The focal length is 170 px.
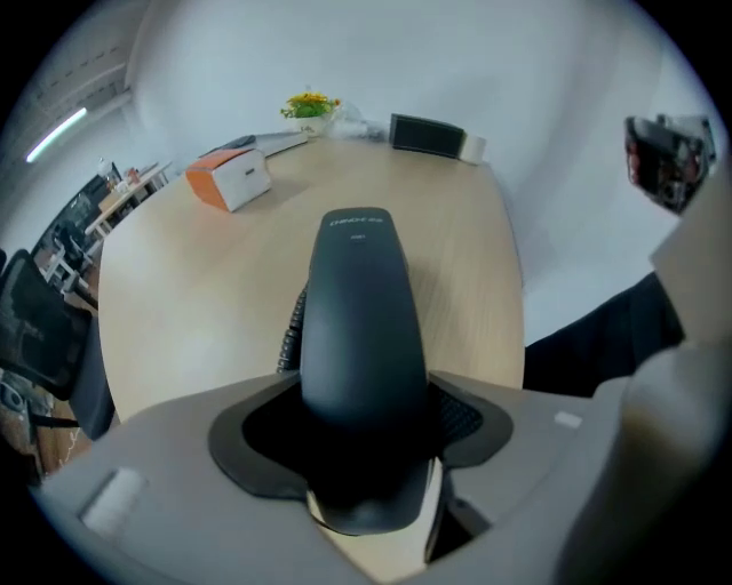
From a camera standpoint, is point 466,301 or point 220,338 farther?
point 466,301

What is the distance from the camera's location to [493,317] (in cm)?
14.9

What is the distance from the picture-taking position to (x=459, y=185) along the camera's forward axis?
0.301m

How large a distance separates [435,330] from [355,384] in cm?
8.9

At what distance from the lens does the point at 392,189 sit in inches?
10.08

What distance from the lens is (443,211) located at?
0.762 ft

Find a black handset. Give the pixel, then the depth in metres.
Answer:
[356, 306], 0.096 metres

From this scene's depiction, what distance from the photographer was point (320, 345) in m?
0.089

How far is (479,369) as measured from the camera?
123mm

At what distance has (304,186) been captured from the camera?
24.9 centimetres

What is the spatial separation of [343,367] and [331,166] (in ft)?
1.209

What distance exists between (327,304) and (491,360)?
146mm

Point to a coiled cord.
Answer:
(292,339)

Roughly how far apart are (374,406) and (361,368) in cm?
2.0

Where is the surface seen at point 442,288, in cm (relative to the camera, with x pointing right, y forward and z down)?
(7.5, 16.1, -0.3)

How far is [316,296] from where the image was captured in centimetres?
10.2

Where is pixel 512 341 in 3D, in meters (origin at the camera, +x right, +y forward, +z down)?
(0.144, 0.136, 0.049)

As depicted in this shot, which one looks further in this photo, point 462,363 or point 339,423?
point 462,363

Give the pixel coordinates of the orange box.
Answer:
[229,181]

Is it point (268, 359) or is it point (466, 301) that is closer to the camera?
point (268, 359)
